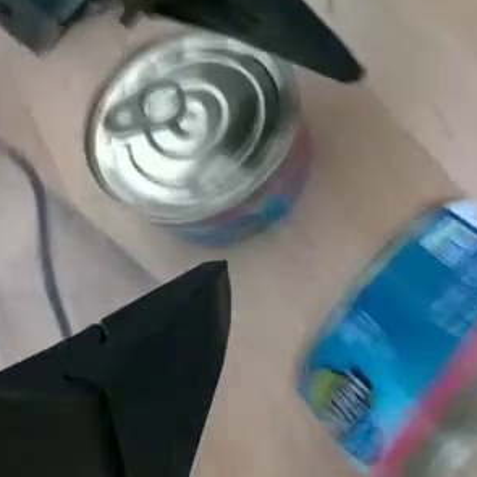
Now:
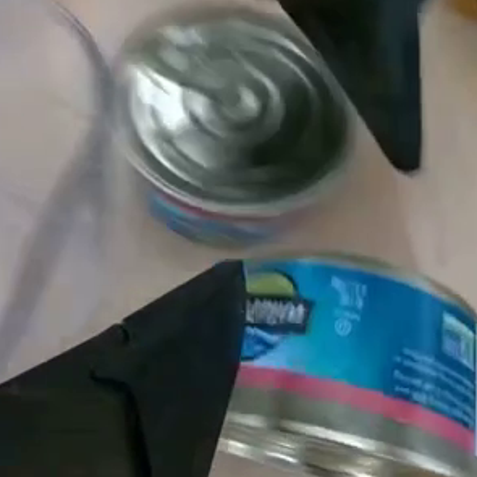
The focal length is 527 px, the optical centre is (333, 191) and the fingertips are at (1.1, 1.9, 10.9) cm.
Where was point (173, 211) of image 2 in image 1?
[200, 232]
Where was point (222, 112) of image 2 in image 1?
[184, 131]
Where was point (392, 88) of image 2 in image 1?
[278, 23]
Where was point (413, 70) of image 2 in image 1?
out of view
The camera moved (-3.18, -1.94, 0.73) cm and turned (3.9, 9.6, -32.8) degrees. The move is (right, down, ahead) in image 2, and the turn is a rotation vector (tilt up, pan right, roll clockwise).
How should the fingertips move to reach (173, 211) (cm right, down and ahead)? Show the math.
Same point in image 1: (200, 232)
Lens distortion: small
With the camera's turn undone = (200, 232) rotated by (-3.9, -9.6, 32.8) degrees = (94, 160)
Shift in x = 94 − 173 = -79 px
Pixels from centre = 94 − 333 = -239 px
Depth = (focal length × move right − pixels from centre × move ahead) ÷ shift = (527 × (-3.18) − (-239) × 0.73) ÷ (-79) = (-1675.86 − (-174.47)) ÷ (-79) = -1501.39 ÷ (-79) = 19.0 cm
Right of the camera = (x − centre x) × depth ÷ focal length = (173 − 333) × 19.0 ÷ 527 = -5.8 cm
Down from the camera = (y − centre y) × depth ÷ focal length = (211 − 191) × 19.0 ÷ 527 = 0.7 cm
From the fingertips = (right, down, depth) − fingertips = (-5.8, 0.7, 19.0) − (1.1, 1.9, 10.9) = (-6.9, -1.2, 8.1) cm
Would the fingertips close on that exact spot? no
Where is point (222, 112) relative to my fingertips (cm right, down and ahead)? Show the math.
Same point in image 1: (184, 131)
Lens distortion: small
With the camera's turn undone = (184, 131) rotated by (-3.9, -9.6, 32.8) degrees = (140, 63)
Shift in x = 140 − 222 = -82 px
Pixels from centre = 140 − 333 = -193 px
Depth = (focal length × move right − pixels from centre × move ahead) ÷ shift = (527 × (-3.18) − (-193) × 0.73) ÷ (-82) = (-1675.86 − (-140.89)) ÷ (-82) = -1534.97 ÷ (-82) = 18.7 cm
Right of the camera = (x − centre x) × depth ÷ focal length = (222 − 333) × 18.7 ÷ 527 = -3.9 cm
Down from the camera = (y − centre y) × depth ÷ focal length = (112 − 191) × 18.7 ÷ 527 = -2.8 cm
From the fingertips = (right, down, depth) − fingertips = (-3.9, -2.8, 18.7) − (1.1, 1.9, 10.9) = (-5.0, -4.7, 7.8) cm
Would the fingertips close on that exact spot? no
